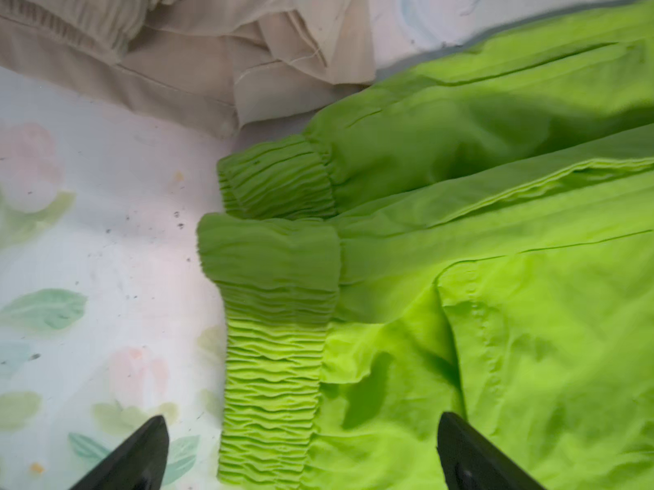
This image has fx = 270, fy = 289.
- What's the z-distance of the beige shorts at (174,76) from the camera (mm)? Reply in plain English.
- The range from the camera to the beige shorts at (174,76) is 150 mm.
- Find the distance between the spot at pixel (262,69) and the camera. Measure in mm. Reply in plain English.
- The estimated depth of the spot at pixel (262,69) from the camera is 147 mm.
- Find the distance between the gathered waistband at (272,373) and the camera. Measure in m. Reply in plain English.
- In this image, the depth of the gathered waistband at (272,373) is roughly 0.12 m.
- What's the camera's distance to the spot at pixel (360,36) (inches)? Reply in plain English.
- Measured from the camera, the spot at pixel (360,36) is 6 in away.
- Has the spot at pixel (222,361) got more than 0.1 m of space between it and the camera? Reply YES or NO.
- YES.
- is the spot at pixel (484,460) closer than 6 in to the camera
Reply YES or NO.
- YES.
